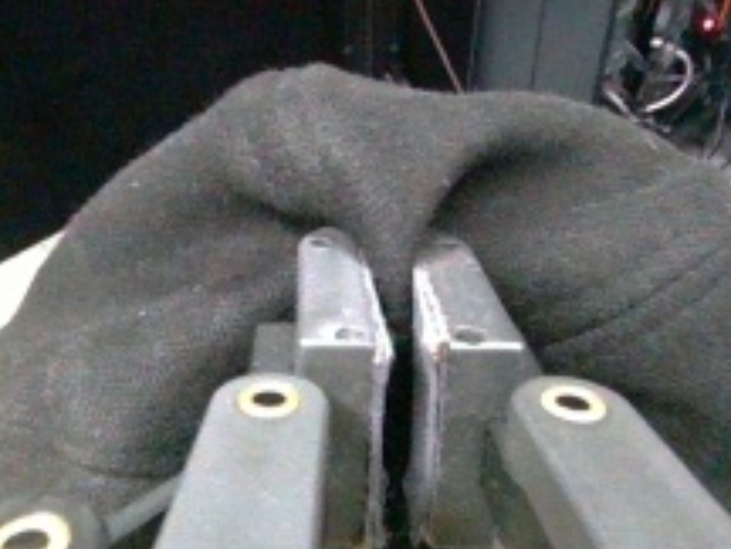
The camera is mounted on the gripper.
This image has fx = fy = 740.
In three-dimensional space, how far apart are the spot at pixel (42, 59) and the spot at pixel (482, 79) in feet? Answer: 2.7ft
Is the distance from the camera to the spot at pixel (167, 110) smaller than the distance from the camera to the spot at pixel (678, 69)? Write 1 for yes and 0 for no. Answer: 1
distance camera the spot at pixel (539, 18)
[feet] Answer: 4.3ft
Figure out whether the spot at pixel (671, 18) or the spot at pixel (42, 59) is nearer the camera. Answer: the spot at pixel (42, 59)
